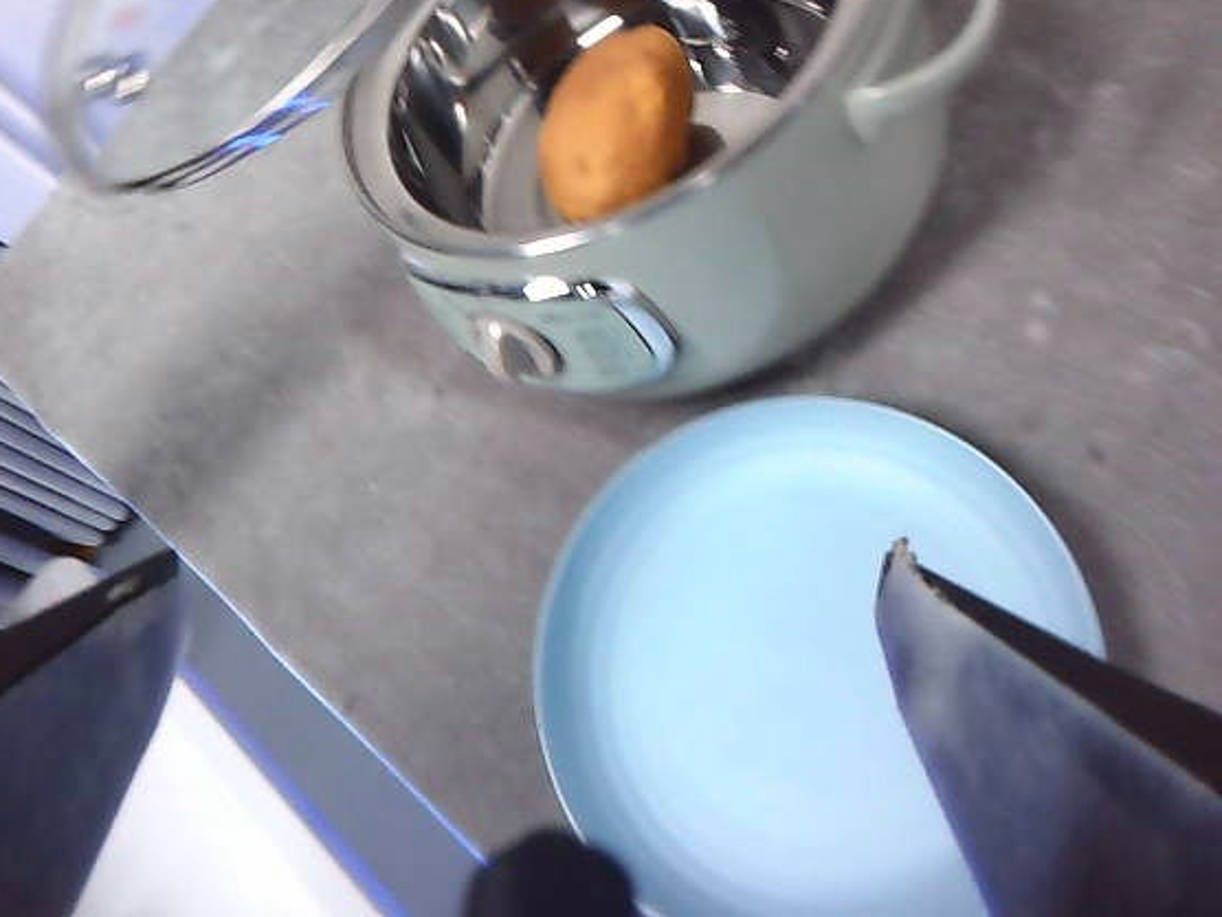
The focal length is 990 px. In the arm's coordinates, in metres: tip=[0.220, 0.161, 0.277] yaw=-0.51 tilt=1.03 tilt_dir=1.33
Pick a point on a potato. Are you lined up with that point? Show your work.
Potato: at (618, 124)
Spot straight below the gripper: (842, 876)
Gap right in the picture: about -0.028 m
Gap up in the picture: about 0.266 m
Picture right, in the arm's axes = (cos(yaw), sin(yaw)) = (cos(-0.51), sin(-0.51)) = (0.873, -0.488)
Picture up, in the arm's axes = (-sin(yaw), cos(yaw)) = (0.488, 0.873)
Move = gap right * picture right + gap up * picture up = -0.028 * (0.873, -0.488) + 0.266 * (0.488, 0.873) = (0.105, 0.246) m
Goal = tip + move = (0.220, 0.161) + (0.105, 0.246) = (0.325, 0.407) m
Length of the move = sqrt(0.105^2 + 0.246^2) = 0.267 m
Lined up (within 0.02 m)? 0.267 >= 0.02, so no
